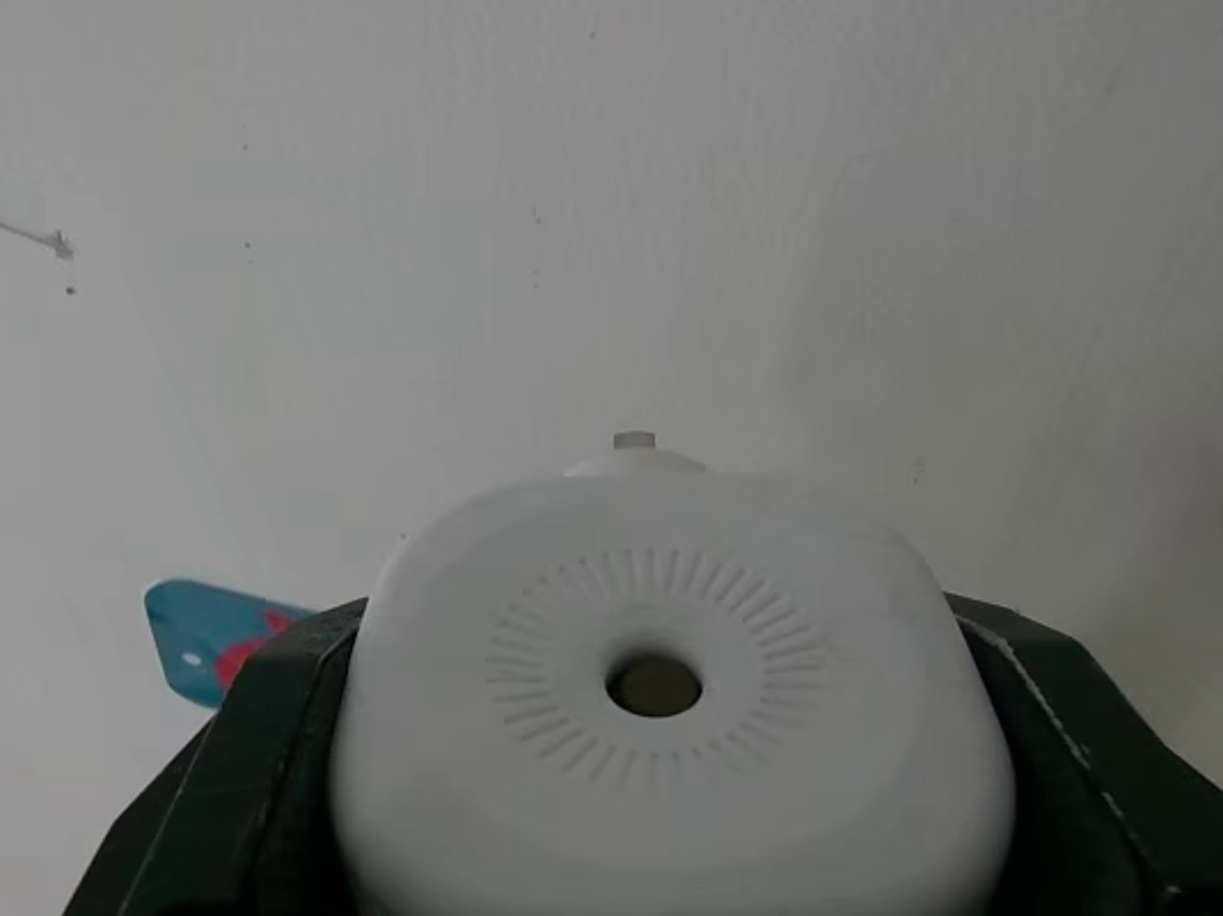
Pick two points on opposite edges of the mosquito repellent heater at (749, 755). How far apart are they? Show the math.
Real size ≈ 5.3 cm
Edges: (335, 755), (1006, 755)
Apparent size = 1006 - 335 = 671 px
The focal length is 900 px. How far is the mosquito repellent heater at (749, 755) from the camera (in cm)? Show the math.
Distance = focal length × real size / apparent size = 900 × 5.3 / 671 = 7.1 cm
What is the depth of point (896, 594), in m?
0.079
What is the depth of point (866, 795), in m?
0.065
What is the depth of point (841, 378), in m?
0.188
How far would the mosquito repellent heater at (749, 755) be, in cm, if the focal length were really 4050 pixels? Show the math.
Distance = focal length × real size / apparent size = 4050 × 5.3 / 671 = 32.0 cm
